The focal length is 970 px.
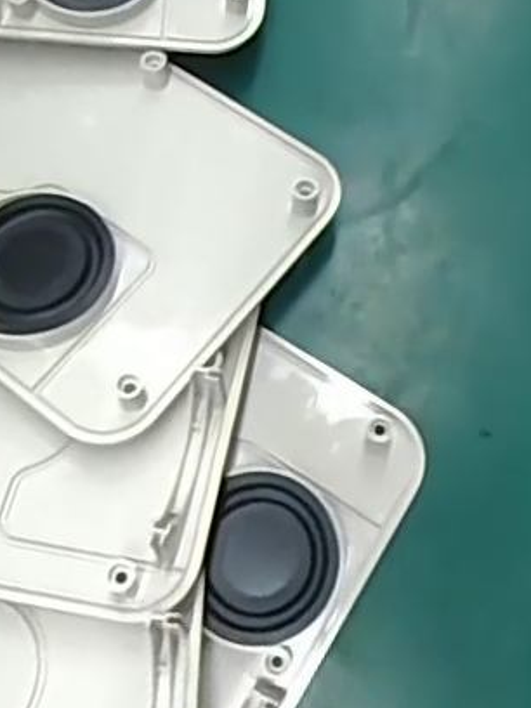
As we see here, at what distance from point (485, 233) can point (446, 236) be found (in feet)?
0.036

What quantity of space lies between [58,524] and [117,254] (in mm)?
66

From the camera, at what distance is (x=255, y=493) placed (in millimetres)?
251

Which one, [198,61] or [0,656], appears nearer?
[0,656]

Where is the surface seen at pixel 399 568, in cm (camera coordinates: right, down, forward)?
(3.4, 5.3, 25.1)

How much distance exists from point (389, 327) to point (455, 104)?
70mm

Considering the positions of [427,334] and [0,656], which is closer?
[0,656]

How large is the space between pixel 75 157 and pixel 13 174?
0.70 inches

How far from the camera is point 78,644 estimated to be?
0.233m

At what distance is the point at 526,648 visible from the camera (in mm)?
246

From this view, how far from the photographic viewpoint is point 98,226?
246 mm

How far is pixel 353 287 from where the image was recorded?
0.889 ft

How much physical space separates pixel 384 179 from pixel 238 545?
0.109m

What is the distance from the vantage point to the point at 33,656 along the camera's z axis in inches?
9.21

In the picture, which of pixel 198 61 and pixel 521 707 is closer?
pixel 521 707

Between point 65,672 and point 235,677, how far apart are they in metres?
0.041

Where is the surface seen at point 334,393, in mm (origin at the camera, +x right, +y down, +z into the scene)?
(18, 10, 261)

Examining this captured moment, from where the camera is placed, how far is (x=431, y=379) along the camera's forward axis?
26.3cm

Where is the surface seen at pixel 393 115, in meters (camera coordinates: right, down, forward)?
(0.038, -0.070, 0.279)

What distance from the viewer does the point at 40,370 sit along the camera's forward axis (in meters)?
0.240

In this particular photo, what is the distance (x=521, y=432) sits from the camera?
258mm
